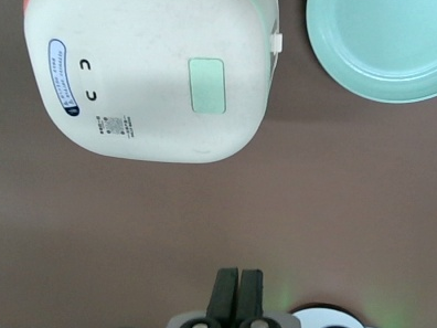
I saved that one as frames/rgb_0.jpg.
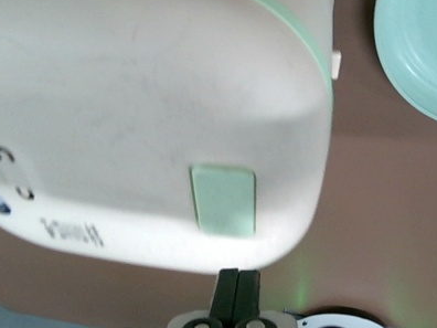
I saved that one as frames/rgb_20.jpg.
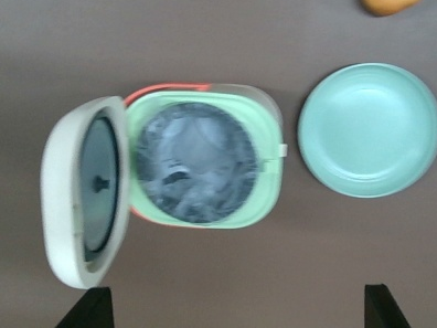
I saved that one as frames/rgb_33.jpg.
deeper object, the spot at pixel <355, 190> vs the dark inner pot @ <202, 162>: the spot at pixel <355, 190>
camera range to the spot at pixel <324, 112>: 61.1 centimeters
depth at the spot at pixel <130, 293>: 76.5 centimeters
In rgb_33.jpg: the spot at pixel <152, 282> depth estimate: 75.1 centimeters
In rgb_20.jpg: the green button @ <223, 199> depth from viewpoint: 17.6 centimeters
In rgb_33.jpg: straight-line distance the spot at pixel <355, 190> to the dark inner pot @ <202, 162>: 26.9 centimeters
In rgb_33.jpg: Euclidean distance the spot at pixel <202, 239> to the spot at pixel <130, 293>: 16.4 centimeters
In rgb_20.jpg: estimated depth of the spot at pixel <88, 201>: 19.8 centimeters
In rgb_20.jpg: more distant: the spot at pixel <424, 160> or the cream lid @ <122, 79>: the spot at pixel <424, 160>
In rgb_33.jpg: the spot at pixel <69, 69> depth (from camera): 67.1 centimeters
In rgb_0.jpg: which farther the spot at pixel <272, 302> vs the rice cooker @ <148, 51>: the spot at pixel <272, 302>
